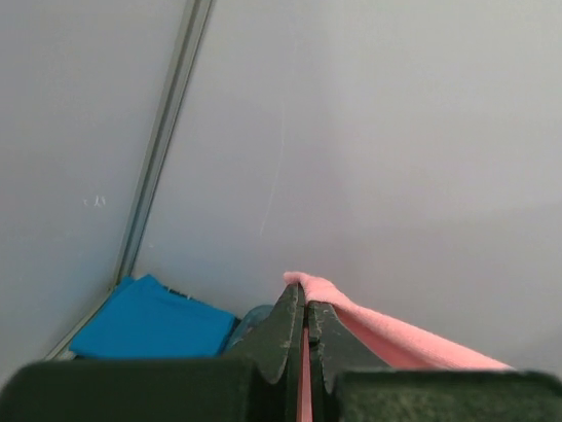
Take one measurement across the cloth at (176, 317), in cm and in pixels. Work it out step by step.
True size ≈ 26.3 cm
Opposite edges: (96, 317), (233, 317)
Apparent size = 233 - 96 = 137 px
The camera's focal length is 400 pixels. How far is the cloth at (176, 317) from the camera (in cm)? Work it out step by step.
Depth = focal length · true size / apparent size = 400 · 26.3 / 137 = 76.8 cm
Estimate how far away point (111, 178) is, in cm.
62.3
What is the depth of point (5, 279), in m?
0.465
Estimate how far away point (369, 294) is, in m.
0.858
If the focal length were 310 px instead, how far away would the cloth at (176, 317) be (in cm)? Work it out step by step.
Depth = focal length · true size / apparent size = 310 · 26.3 / 137 = 59.5 cm
